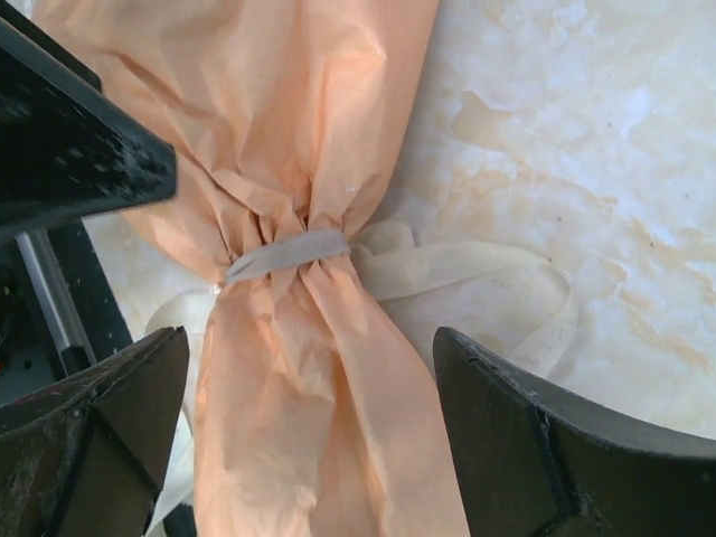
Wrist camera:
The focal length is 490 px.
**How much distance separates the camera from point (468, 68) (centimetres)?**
28.4 cm

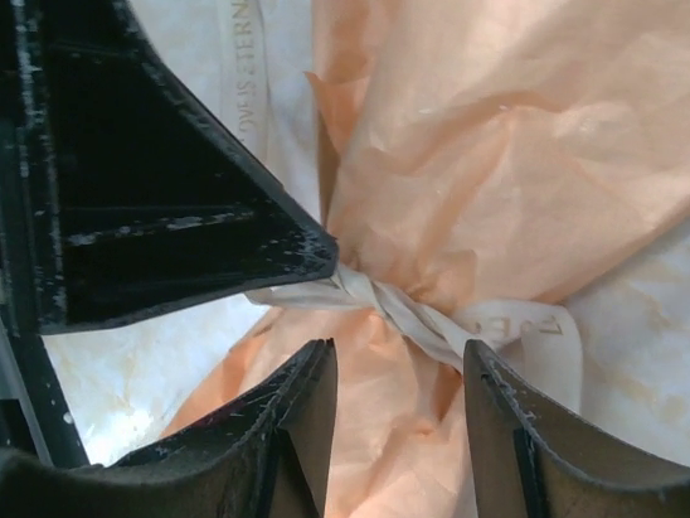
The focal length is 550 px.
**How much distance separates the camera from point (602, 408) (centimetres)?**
21.0 cm

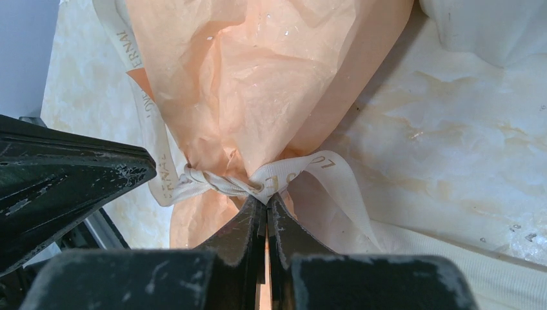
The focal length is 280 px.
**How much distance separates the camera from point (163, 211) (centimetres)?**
28.8 cm

